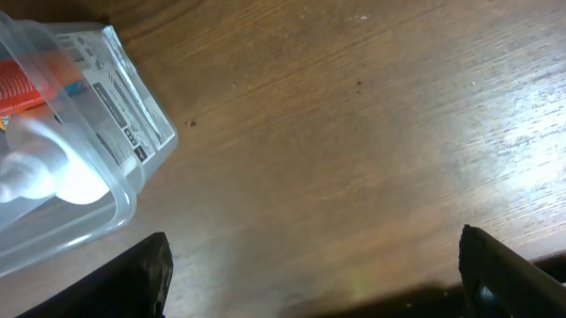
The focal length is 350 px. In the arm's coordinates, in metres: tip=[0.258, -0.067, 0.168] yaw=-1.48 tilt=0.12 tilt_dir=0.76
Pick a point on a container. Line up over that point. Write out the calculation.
Container: pixel (59, 170)
Going straight down, the gripper lands at: (321, 95)
Gap right in the picture ≈ -0.130 m
Gap up in the picture ≈ -0.016 m
Picture right, in the arm's axes = (cos(yaw), sin(yaw)) = (cos(-1.48), sin(-1.48)) = (0.091, -0.996)
Picture up, in the arm's axes = (-sin(yaw), cos(yaw)) = (0.996, 0.091)
Move = gap right · picture right + gap up · picture up = -0.130 · (0.091, -0.996) + (-0.016) · (0.996, 0.091) = (-0.028, 0.128) m
Goal = tip + move = (0.258, -0.067) + (-0.028, 0.128) = (0.230, 0.061) m
Length of the move = √((-0.028)² + 0.128²) = 0.131 m
Lined up already (within 0.02 m)? 0.131 ≥ 0.02, so no
